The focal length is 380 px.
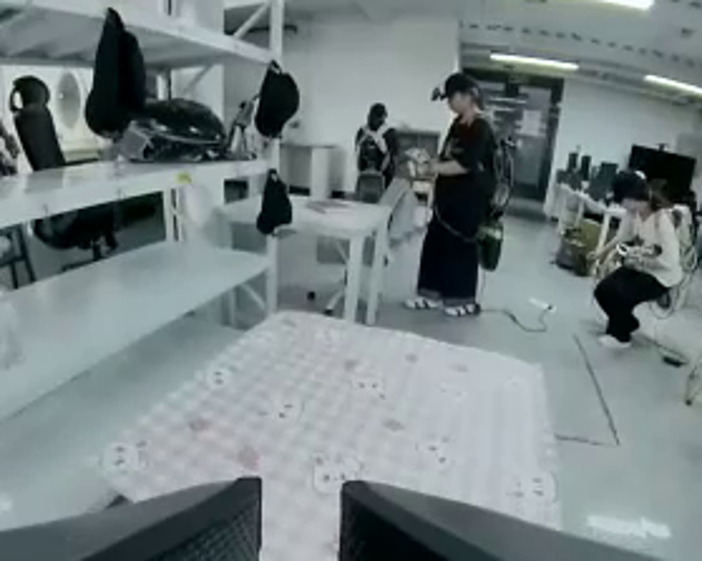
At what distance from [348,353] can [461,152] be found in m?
1.783

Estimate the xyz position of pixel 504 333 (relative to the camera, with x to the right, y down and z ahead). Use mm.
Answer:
(1020, 342, 2444)

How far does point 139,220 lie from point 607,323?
3.155m

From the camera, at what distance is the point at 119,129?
747mm

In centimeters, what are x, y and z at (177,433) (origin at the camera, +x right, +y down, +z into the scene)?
(-29.4, 26.3, 57.8)

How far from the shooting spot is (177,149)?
4.063 ft

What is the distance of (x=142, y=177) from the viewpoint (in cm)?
87.9

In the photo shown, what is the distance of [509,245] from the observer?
4733 millimetres

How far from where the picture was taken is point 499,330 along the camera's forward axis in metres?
2.477

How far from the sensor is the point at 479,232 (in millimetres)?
2404

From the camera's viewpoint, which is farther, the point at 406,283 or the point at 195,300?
the point at 406,283

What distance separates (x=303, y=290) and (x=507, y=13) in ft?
13.275

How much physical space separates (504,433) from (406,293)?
2314 mm

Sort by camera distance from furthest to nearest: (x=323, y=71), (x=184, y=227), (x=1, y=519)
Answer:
1. (x=323, y=71)
2. (x=184, y=227)
3. (x=1, y=519)

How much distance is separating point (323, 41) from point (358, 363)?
15.957 ft

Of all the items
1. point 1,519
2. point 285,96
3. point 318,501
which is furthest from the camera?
point 285,96

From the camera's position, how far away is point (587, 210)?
4654mm

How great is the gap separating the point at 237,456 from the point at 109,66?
2.691 feet

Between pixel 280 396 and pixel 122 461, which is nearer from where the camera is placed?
pixel 122 461

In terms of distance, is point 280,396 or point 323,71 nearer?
point 280,396

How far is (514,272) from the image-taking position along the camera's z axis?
3.657 m

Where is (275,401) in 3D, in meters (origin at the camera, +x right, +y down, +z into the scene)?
(-0.143, 0.232, 0.695)

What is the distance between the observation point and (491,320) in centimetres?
259.7
